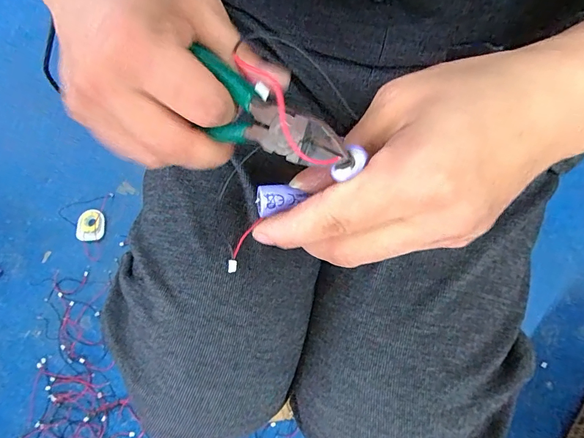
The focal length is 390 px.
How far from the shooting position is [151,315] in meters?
0.222

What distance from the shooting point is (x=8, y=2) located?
0.873 metres

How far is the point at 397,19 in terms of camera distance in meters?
0.264

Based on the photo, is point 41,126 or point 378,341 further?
point 41,126

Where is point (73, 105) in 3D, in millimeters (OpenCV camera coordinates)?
(-96, -50, 166)

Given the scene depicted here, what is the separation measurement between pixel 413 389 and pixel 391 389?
11 millimetres

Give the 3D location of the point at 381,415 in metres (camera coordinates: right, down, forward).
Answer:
(0.048, 0.107, 0.217)

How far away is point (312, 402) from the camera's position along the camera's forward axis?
241 millimetres

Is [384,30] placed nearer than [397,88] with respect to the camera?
No

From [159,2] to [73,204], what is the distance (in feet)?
2.205

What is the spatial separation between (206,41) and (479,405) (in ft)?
0.787

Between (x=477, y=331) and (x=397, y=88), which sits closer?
(x=397, y=88)

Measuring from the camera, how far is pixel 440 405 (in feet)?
0.722

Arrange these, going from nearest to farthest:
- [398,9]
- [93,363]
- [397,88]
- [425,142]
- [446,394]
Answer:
1. [425,142]
2. [397,88]
3. [446,394]
4. [398,9]
5. [93,363]

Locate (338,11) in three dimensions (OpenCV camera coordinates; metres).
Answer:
(0.031, -0.139, 0.265)

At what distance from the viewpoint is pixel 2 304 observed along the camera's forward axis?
0.654m

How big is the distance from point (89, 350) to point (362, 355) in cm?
57.6

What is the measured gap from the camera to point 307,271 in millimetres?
264

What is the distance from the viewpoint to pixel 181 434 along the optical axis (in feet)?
0.706

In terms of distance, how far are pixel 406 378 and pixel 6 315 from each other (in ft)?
2.328

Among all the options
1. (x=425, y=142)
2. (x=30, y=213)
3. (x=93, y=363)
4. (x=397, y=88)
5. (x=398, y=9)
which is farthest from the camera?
(x=30, y=213)

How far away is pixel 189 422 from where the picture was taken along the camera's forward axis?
8.34 inches

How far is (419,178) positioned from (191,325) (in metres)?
0.148
